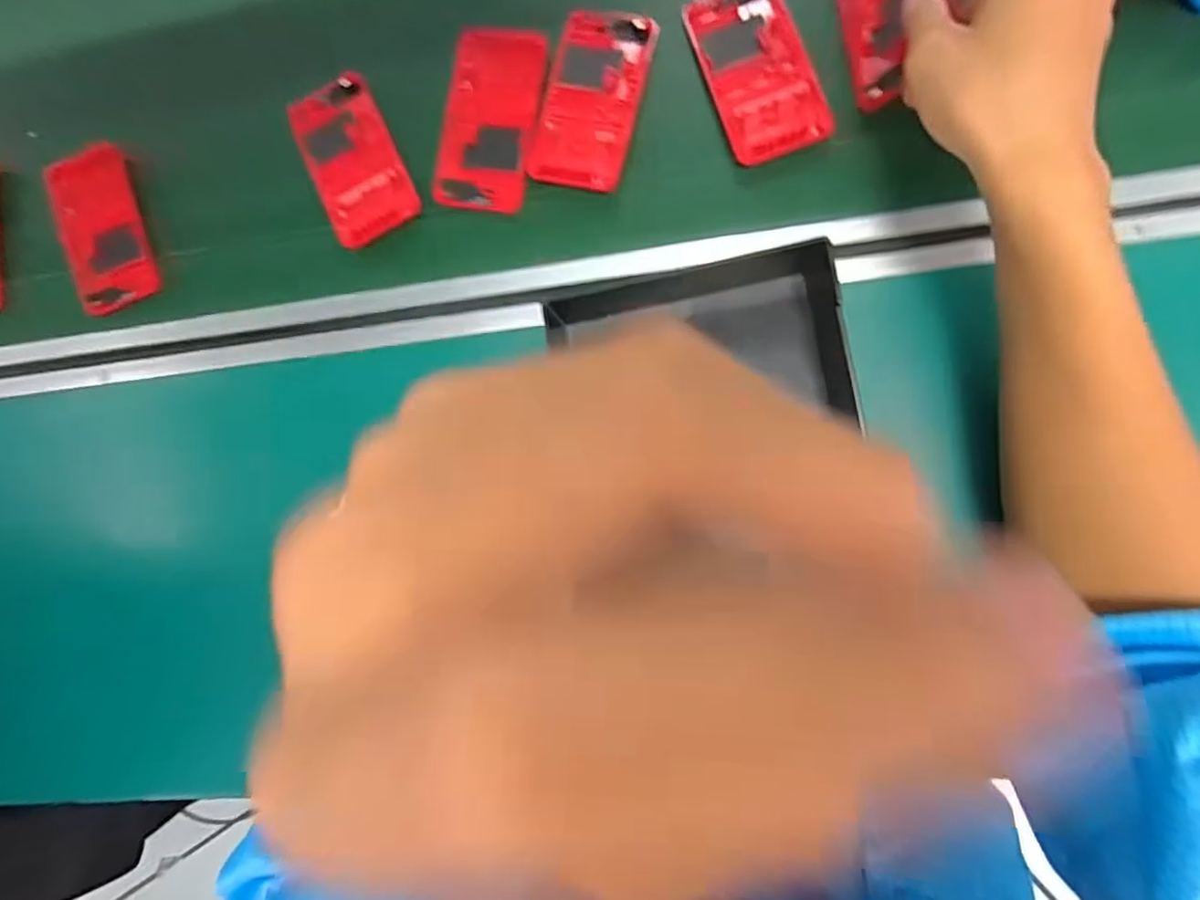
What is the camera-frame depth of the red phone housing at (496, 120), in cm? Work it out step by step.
Edge pixels: (507, 28), (473, 210)
Physical size across the view ≈ 12.6 cm
Size in the image = √((507 − 473)² + (210 − 28)²) = 185 px
Focal length ≈ 590 px
Depth = focal length × physical size / size in the image = 590 × 12.6 / 185 = 40.2 cm
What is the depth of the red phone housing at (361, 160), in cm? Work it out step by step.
Edge pixels: (321, 87), (387, 234)
Physical size across the view ≈ 11.3 cm
Size in the image = √((387 − 321)² + (234 − 87)²) = 161 px
Depth = focal length × physical size / size in the image = 590 × 11.3 / 161 = 41.4 cm
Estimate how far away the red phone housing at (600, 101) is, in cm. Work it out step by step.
Edge pixels: (615, 11), (569, 187)
Physical size across the view ≈ 12.1 cm
Size in the image = √((615 − 569)² + (187 − 11)²) = 182 px
Depth = focal length × physical size / size in the image = 590 × 12.1 / 182 = 39.2 cm
